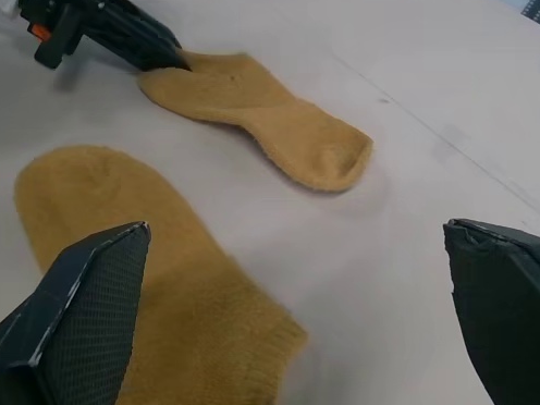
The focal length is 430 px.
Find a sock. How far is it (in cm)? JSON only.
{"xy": [317, 148], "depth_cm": 27.6}
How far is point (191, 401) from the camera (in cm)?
15.4
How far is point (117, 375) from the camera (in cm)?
7.9
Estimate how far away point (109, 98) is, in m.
0.261
